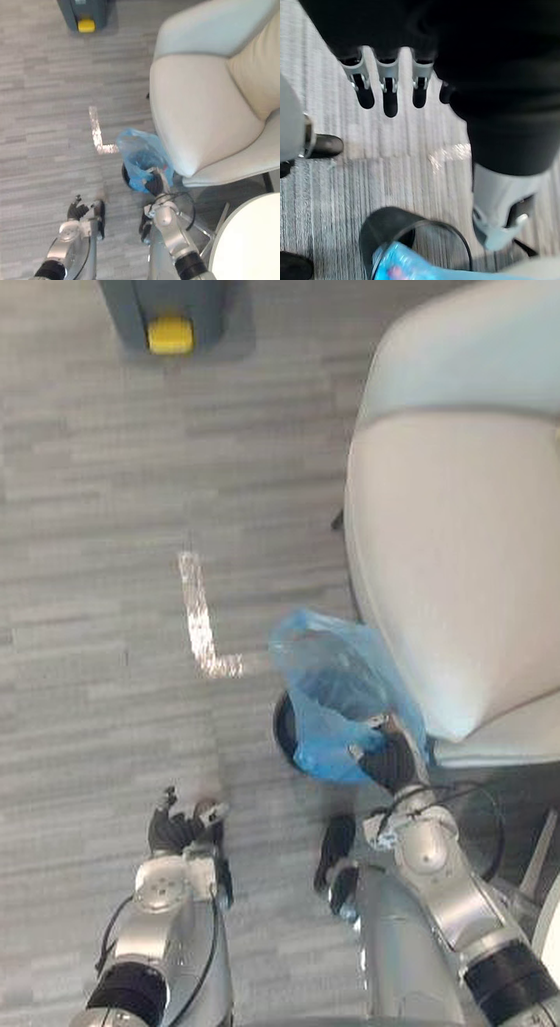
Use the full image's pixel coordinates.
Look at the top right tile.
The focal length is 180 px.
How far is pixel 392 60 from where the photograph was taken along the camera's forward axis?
113 mm

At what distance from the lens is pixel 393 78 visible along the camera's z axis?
0.148 metres

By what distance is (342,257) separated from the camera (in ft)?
1.587

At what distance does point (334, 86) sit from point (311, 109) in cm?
9.7

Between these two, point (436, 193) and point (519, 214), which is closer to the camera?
point (519, 214)

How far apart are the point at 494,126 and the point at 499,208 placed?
0.134 feet

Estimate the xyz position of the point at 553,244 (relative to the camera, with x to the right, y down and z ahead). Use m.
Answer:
(0.630, 0.495, 0.879)

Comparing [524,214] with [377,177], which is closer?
[524,214]

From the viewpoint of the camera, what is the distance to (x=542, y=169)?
0.062 meters

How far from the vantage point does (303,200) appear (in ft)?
1.518

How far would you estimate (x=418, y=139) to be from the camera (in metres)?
0.627

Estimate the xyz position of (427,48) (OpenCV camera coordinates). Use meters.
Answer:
(0.003, -0.033, 0.067)

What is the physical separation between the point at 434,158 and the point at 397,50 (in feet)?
1.893

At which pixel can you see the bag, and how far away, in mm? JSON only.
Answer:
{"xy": [410, 267], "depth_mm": 267}

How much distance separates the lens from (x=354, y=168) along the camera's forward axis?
524 mm

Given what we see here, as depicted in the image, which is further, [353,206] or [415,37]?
[353,206]

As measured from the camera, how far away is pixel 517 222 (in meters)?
0.082

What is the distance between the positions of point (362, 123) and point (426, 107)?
236mm
